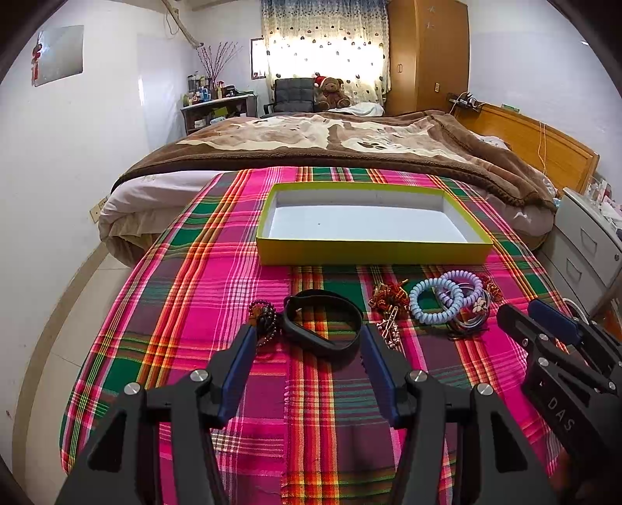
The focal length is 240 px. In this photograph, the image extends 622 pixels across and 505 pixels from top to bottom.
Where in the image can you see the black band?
[323,324]

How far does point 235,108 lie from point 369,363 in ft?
8.88

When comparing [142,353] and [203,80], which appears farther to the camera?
[203,80]

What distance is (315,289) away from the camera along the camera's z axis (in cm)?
19.7

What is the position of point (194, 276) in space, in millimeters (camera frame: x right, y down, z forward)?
(-121, 9, 235)

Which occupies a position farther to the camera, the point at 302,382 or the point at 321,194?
the point at 321,194

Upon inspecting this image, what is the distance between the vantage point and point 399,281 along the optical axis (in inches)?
9.06

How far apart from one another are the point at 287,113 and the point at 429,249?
2.21 meters

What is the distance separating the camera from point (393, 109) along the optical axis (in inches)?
77.09

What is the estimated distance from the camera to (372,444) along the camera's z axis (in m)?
0.12

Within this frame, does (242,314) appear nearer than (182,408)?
No

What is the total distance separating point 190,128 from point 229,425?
104.34 inches

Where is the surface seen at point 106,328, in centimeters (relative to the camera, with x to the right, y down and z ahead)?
(-20.6, 6.3, 17.5)

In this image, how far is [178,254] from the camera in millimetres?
262

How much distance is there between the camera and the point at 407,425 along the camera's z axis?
0.06m

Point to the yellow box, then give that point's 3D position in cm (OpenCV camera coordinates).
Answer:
[373, 251], at (6.6, -1.6, 23.1)

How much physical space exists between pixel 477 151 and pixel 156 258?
1.36m

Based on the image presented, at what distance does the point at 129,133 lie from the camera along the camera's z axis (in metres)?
1.15

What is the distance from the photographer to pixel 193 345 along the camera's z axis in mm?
175
